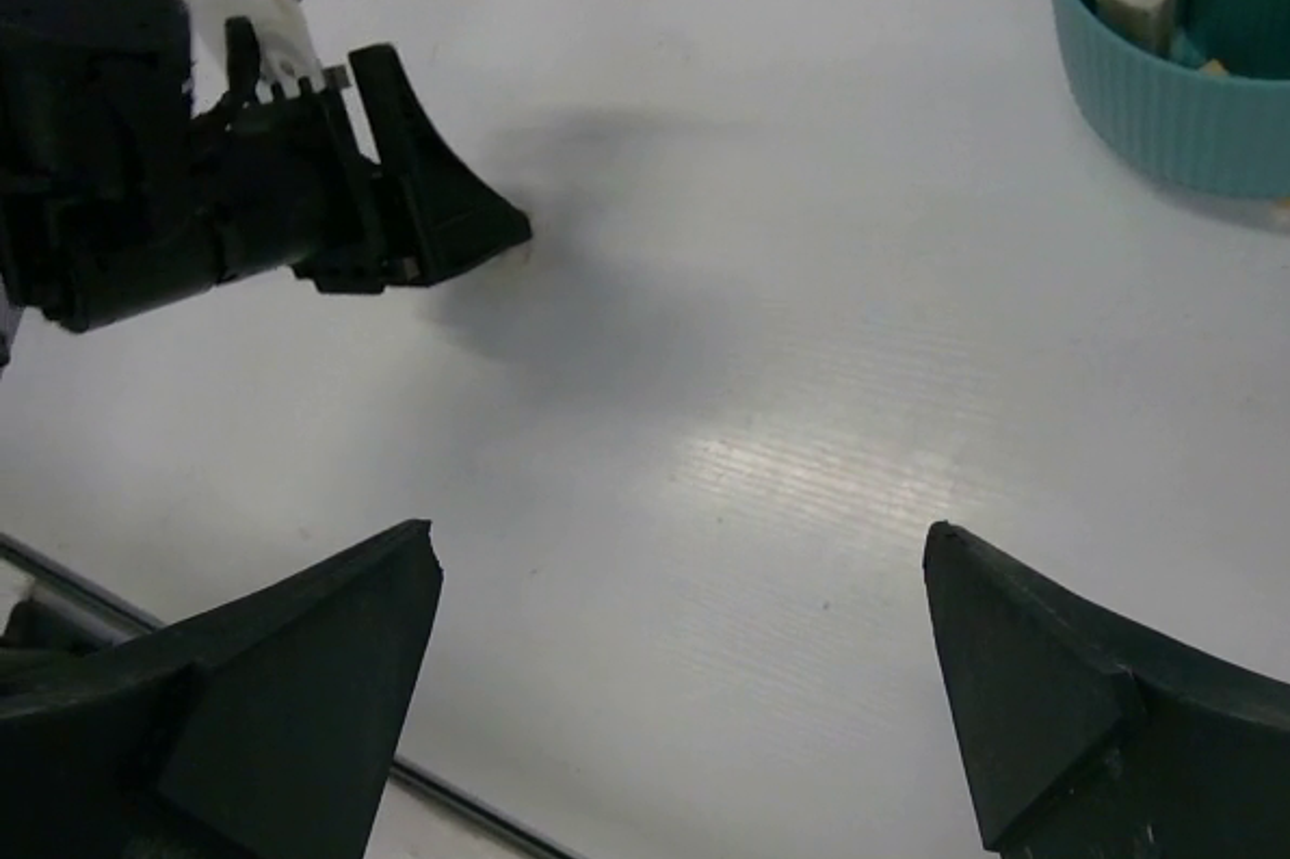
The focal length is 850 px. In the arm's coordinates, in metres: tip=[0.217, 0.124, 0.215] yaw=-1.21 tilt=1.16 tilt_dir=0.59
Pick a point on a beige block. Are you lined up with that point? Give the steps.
Beige block: at (1137, 1)
Where the gripper would land if lowered straight down: (935, 594)
Gap right in the picture ~ 0.089 m
Gap up in the picture ~ 0.170 m
Picture right, in the arm's axes = (cos(yaw), sin(yaw)) = (cos(-1.21), sin(-1.21)) = (0.353, -0.936)
Picture up, in the arm's axes = (-sin(yaw), cos(yaw)) = (0.936, 0.353)
Move = gap right * picture right + gap up * picture up = 0.089 * (0.353, -0.936) + 0.170 * (0.936, 0.353) = (0.191, -0.023) m
Goal = tip + move = (0.217, 0.124) + (0.191, -0.023) = (0.408, 0.101) m
Distance to move = sqrt(0.191**2 + (-0.023)**2) = 0.192 m
Lined up (within 0.02 m)? 0.192 >= 0.02, so no
